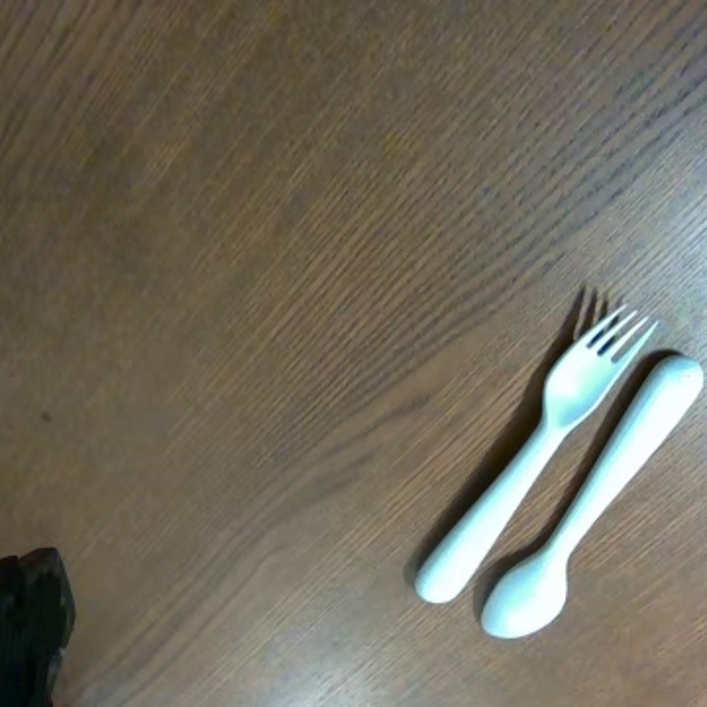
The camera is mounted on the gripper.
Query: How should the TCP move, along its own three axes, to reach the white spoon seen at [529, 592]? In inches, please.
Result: 2.7 to the right, 5.9 down, 5.8 forward
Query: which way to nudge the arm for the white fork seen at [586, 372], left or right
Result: right
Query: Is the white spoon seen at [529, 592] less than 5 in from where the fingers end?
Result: no
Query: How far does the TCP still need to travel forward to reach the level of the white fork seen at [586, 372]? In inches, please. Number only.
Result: 6.2
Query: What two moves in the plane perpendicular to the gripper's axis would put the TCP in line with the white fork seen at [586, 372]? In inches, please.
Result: 3.2 to the right, 1.7 down
